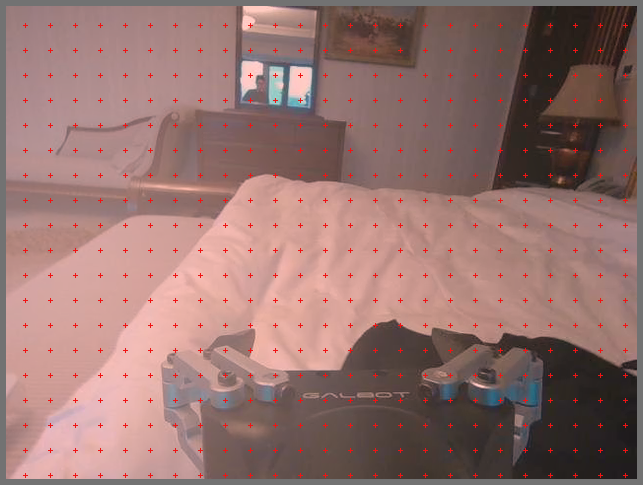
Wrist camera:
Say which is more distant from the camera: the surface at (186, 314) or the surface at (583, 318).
the surface at (583, 318)
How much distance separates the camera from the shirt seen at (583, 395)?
0.44 m
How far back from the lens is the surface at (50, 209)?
3.08 m
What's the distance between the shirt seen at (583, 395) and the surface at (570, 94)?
2.47 m
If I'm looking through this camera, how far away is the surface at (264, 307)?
0.62 m
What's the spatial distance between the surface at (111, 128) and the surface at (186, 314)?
3.50 m
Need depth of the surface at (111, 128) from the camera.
3.36 m
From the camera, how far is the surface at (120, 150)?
3.30 m
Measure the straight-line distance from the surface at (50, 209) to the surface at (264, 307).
3.24 m
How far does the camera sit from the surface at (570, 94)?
2.31 m
